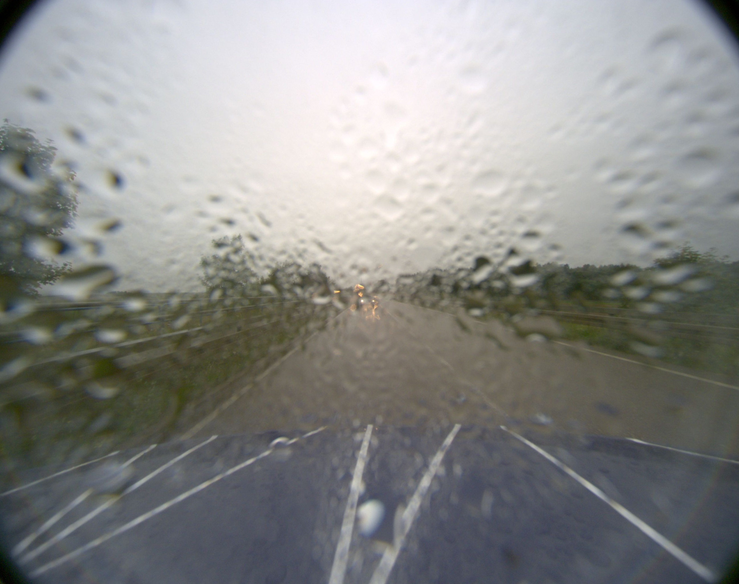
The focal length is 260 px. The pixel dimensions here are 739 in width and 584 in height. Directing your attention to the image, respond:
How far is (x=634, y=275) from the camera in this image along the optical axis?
10.9 metres

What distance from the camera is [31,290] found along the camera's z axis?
7.90 meters

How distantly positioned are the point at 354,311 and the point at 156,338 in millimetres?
15734

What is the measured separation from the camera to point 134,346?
7523 millimetres

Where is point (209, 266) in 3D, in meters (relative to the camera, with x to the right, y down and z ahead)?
(-10.98, -1.92, 17.70)

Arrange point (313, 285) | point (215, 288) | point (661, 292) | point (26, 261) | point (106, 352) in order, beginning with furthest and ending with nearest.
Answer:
point (313, 285) > point (215, 288) > point (661, 292) > point (26, 261) > point (106, 352)

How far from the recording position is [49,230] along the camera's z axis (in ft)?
24.1

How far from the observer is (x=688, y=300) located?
30.2 feet

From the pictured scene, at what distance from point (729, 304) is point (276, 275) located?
3163 cm

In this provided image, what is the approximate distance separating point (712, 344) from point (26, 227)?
16491 mm

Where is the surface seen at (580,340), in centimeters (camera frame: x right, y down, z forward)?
(582, 125, 719)

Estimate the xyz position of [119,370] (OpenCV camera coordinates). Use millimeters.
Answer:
(-3257, 975, 3367)

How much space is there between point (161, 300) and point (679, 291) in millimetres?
22966

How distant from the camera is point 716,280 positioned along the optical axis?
9609 mm

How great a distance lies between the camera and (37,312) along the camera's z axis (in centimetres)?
742

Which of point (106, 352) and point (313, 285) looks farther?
point (313, 285)

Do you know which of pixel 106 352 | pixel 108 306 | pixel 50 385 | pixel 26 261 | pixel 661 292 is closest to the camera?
pixel 50 385

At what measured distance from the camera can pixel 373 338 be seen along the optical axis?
939 cm

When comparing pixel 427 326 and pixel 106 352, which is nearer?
pixel 106 352

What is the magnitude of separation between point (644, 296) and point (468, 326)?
7508mm

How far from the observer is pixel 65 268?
29.0 ft

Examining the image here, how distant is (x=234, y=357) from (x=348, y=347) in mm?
3151

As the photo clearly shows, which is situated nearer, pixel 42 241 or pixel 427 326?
pixel 42 241
